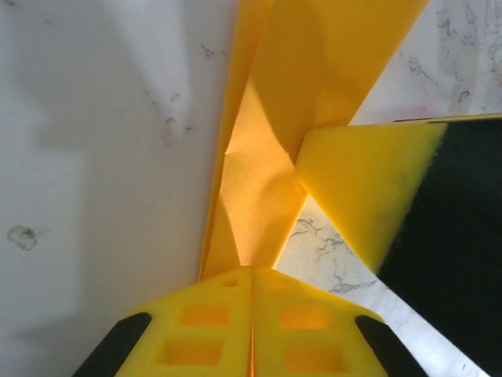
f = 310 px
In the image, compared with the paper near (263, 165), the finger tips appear lower.
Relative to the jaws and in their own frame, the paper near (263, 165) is 0.3 cm to the right, 3.5 cm up and 1.1 cm forward.
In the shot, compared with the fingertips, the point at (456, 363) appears lower.
